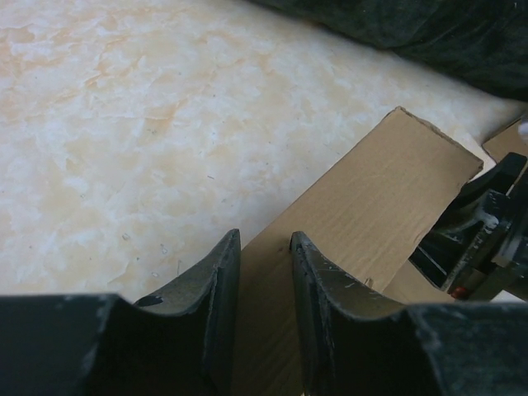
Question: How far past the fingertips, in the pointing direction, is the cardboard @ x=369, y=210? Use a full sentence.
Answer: The cardboard @ x=369, y=210 lies ahead of the gripper tips, along the gripper axis, by 2.0 centimeters.

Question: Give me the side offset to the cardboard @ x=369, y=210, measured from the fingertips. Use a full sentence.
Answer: The arm's lateral step to align the jaws with the cardboard @ x=369, y=210 is 5.1 centimeters right.

